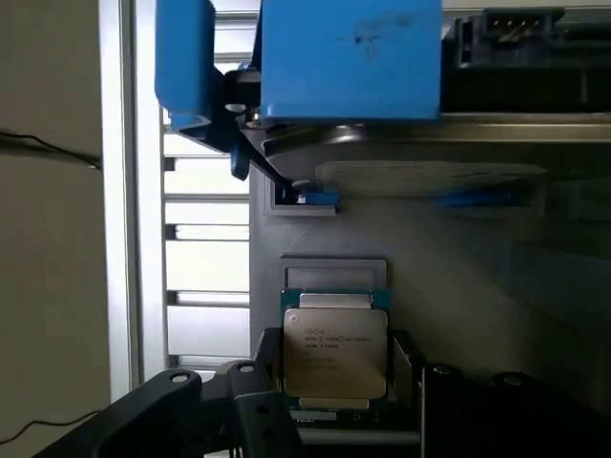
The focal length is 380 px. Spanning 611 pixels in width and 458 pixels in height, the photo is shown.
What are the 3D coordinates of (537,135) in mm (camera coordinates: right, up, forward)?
(38, 16, 61)

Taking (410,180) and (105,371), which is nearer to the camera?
(410,180)

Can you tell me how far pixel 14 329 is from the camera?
110.9cm

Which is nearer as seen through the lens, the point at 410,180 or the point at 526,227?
the point at 410,180

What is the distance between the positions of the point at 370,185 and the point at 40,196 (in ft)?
4.004

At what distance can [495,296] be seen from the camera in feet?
0.664

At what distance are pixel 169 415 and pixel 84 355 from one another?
1219mm

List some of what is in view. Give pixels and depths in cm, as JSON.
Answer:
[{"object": "cpu", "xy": [333, 351], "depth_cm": 14.3}, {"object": "blue plastic bracket", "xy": [348, 56], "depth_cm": 5.2}]

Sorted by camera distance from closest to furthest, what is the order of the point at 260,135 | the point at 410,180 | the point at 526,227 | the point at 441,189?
the point at 260,135 → the point at 410,180 → the point at 441,189 → the point at 526,227

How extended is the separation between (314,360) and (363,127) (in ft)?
0.347

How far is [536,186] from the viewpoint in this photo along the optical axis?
0.161 meters

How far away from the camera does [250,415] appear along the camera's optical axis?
0.267 feet

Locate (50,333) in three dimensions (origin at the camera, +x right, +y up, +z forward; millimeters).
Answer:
(-754, -296, 1099)

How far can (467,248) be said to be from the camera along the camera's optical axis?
0.202 m

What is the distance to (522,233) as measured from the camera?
0.653ft

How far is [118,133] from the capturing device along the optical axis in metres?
0.212

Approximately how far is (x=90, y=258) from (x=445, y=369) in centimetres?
116.4

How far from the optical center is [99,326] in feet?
3.552
